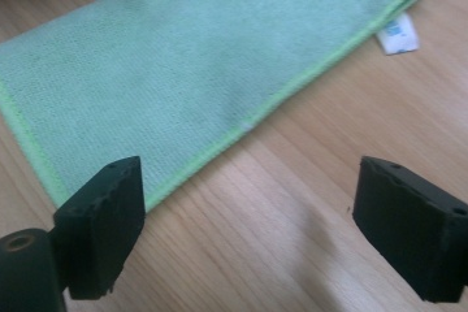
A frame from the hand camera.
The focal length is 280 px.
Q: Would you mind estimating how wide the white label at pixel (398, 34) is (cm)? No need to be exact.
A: 2
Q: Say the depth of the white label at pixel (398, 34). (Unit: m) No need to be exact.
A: 0.17
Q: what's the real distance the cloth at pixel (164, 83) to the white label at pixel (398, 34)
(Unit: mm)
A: 141
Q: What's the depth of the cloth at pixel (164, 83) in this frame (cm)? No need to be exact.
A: 15
